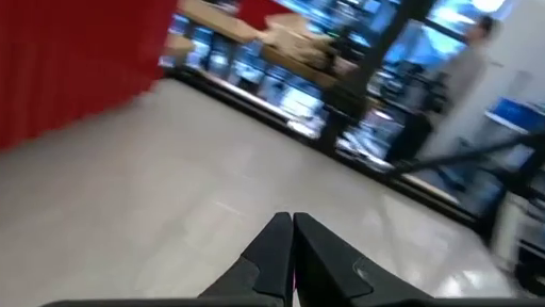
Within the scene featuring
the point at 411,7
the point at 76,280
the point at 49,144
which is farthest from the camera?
the point at 411,7

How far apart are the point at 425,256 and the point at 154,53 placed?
51.0 cm

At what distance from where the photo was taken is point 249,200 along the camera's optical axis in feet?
1.495

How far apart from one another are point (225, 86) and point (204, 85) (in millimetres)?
63

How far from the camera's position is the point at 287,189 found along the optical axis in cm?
53.5

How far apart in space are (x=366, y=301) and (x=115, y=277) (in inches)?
10.13

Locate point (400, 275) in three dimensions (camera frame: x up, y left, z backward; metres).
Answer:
(-0.159, -0.167, -0.447)

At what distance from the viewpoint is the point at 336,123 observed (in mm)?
741

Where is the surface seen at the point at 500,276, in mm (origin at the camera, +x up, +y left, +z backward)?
(-211, -390, -590)

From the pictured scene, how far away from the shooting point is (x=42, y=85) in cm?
30.2

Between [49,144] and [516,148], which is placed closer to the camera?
[49,144]

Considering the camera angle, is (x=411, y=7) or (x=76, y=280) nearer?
(x=76, y=280)

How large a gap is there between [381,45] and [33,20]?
60.3 centimetres

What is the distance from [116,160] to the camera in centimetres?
40.5

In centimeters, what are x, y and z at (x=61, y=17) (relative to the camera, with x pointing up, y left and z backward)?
(11.5, 17.9, -28.8)

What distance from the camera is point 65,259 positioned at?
0.835 feet

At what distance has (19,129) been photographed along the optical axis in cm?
29.9

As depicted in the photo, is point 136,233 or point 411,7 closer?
point 136,233

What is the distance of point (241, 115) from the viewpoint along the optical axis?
0.766 meters

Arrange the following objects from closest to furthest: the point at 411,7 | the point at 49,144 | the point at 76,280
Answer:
the point at 76,280, the point at 49,144, the point at 411,7

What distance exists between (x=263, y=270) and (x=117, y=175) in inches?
14.06

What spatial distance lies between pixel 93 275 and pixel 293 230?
228mm

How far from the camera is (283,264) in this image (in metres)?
0.069
